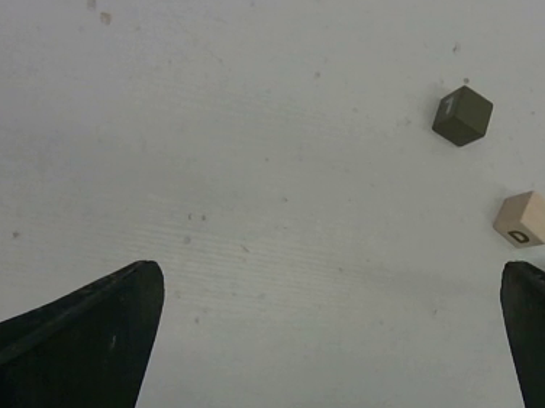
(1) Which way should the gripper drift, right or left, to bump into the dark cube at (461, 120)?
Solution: right
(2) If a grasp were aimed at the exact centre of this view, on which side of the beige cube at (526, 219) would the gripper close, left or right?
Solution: left
